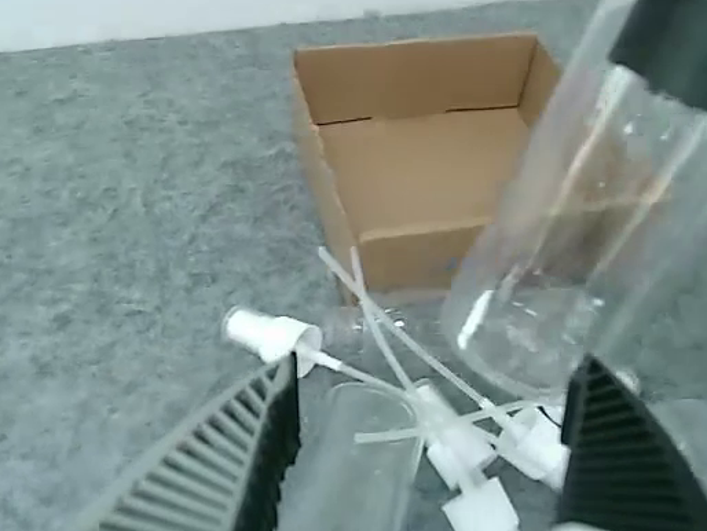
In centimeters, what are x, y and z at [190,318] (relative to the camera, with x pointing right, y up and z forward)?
(-7.6, -2.5, 28.9)

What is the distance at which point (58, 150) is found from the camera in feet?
1.197

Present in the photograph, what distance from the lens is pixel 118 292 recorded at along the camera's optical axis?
0.297 metres

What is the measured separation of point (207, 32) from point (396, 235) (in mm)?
296

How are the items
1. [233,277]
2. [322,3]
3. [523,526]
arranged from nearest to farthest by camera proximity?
[523,526] → [233,277] → [322,3]

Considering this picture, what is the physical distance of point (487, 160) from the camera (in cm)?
38.4

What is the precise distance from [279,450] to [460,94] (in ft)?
1.104

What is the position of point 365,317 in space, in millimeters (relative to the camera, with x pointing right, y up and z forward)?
(5, -24, 289)

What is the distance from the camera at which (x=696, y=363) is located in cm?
29.1

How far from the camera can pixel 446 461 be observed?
239 millimetres

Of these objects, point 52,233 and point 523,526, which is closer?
point 523,526

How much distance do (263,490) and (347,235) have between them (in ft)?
0.584

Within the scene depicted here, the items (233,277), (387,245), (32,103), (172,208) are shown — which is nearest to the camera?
(387,245)

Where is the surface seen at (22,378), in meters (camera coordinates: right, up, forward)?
(-0.139, -0.048, 0.263)

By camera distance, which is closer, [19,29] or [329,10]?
[19,29]

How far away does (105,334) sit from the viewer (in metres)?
0.280

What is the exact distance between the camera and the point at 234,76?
433 mm

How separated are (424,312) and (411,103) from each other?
162 mm

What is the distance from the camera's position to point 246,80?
0.430 m

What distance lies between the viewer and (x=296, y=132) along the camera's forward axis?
0.380 metres

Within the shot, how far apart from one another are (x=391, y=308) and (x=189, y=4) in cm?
29.5

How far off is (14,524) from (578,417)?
0.691ft

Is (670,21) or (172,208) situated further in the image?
(172,208)
